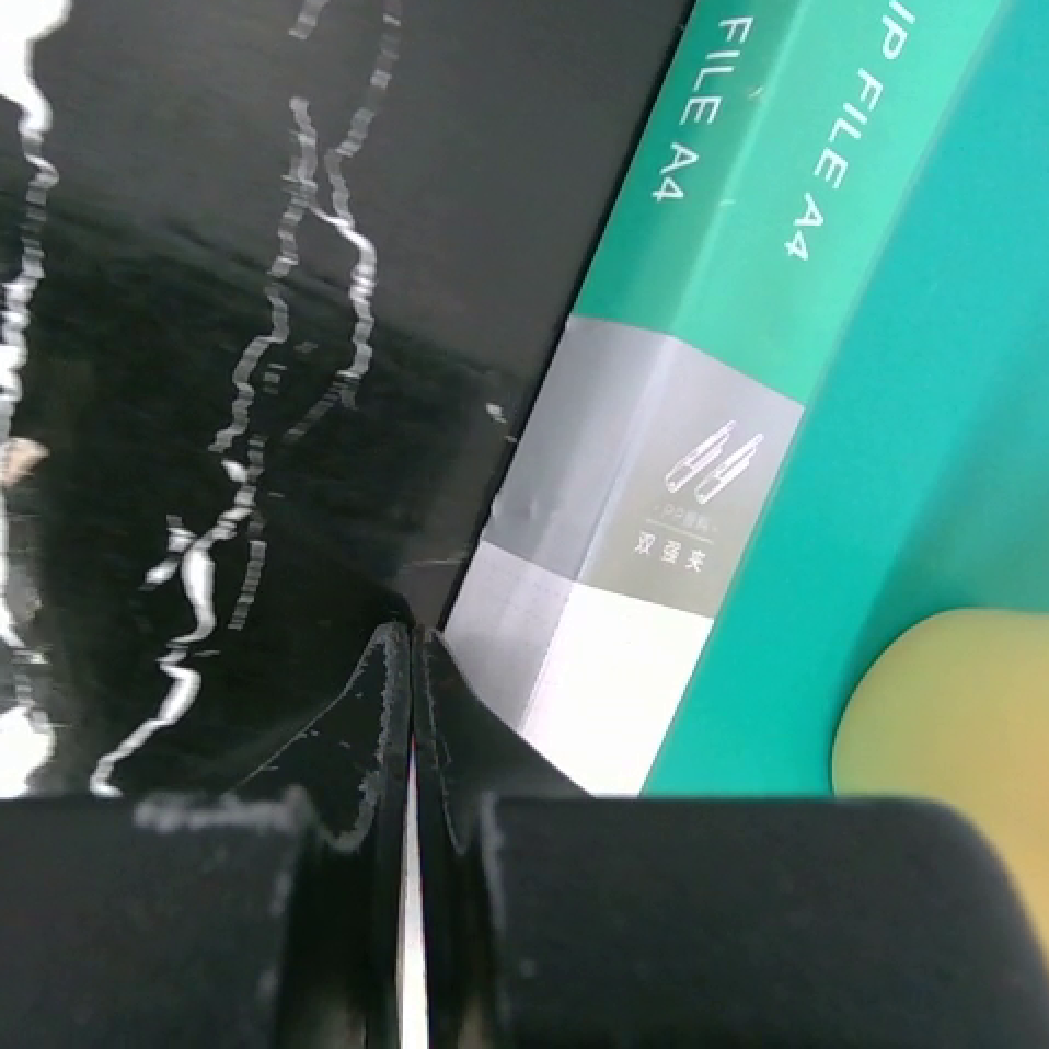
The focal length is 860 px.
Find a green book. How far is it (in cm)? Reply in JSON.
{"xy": [798, 112], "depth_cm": 12.8}
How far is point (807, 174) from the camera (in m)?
0.130
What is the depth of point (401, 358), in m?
0.142
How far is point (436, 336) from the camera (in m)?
0.143
